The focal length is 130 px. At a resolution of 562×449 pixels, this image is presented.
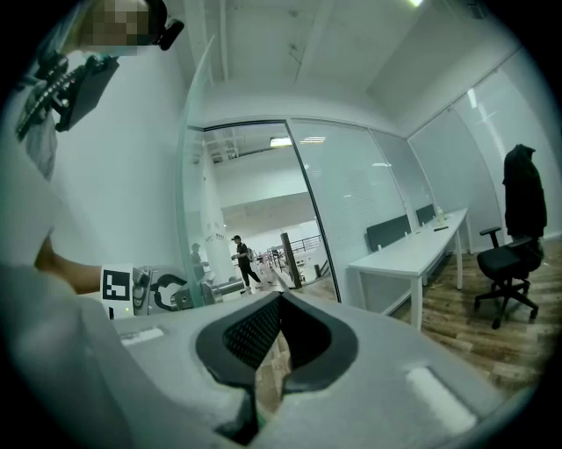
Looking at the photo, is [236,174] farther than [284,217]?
No

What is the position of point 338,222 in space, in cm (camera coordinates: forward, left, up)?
(108.5, -47.5, 1.6)

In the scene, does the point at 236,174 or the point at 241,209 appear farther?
the point at 241,209

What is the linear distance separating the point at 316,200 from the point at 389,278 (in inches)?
41.07

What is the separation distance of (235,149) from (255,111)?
1689 mm

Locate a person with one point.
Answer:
[241,259]

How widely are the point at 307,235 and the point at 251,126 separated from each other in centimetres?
295.4

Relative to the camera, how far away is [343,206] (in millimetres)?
1126

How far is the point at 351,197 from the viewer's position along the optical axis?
1162 mm

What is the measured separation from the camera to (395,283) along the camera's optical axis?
3.436ft

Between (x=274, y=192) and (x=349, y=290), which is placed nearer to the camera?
(x=349, y=290)

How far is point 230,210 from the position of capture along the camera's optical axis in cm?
298.3

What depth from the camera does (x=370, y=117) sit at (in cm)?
155.2

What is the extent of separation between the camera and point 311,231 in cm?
363.6

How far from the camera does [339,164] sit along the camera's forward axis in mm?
1209

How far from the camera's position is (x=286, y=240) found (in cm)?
274.9

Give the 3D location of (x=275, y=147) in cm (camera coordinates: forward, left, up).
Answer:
(311.1, 19.6, 195.7)

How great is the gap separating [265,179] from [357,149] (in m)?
2.121
